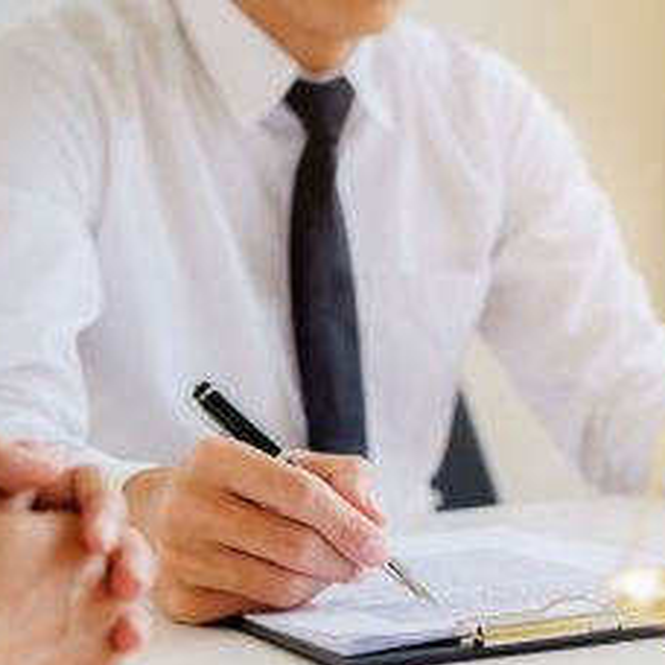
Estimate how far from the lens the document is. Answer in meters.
About 1.07 m
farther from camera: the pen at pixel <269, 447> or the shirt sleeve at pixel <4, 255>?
The shirt sleeve
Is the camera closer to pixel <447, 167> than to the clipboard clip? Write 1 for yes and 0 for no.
0
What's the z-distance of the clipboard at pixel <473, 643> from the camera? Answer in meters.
About 0.98 m
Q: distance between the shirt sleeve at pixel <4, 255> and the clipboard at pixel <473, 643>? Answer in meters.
About 0.54 m
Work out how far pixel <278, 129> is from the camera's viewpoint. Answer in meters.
About 1.60 m
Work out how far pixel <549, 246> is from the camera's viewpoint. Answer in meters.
About 1.76 m
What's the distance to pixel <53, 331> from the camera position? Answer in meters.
About 1.39 m
